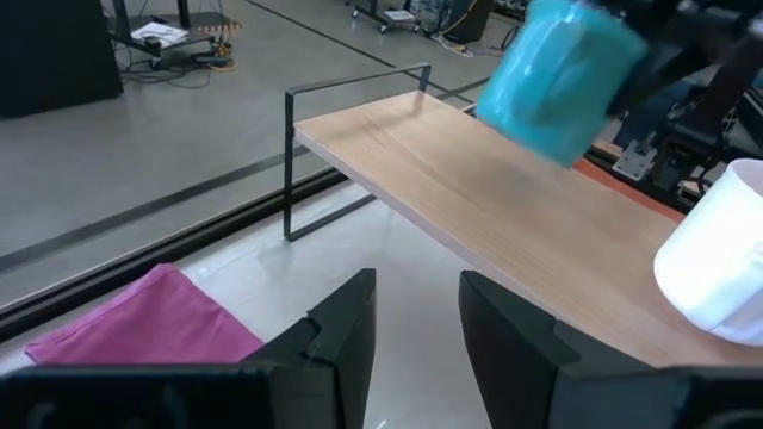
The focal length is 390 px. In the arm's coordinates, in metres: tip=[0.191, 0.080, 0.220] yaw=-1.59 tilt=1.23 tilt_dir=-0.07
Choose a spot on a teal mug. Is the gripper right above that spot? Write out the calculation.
Teal mug: at (559, 76)
Where the gripper would land: below the picture
Error right in the picture ≈ 0.103 m
Error up in the picture ≈ 0.180 m
Picture right, in the arm's axes = (cos(yaw), sin(yaw)) = (cos(-1.59), sin(-1.59)) = (-0.019, -1.000)
Picture up, in the arm's axes = (-sin(yaw), cos(yaw)) = (1.000, -0.019)
Move = error right · picture right + error up · picture up = 0.103 · (-0.019, -1.000) + 0.180 · (1.000, -0.019) = (0.178, -0.106) m
Target = tip + move = (0.191, 0.080) + (0.178, -0.106) = (0.369, -0.026) m
Length of the move = √(0.178² + (-0.106)²) = 0.207 m
Lined up (within 0.02 m)? 0.207 ≥ 0.02, so no
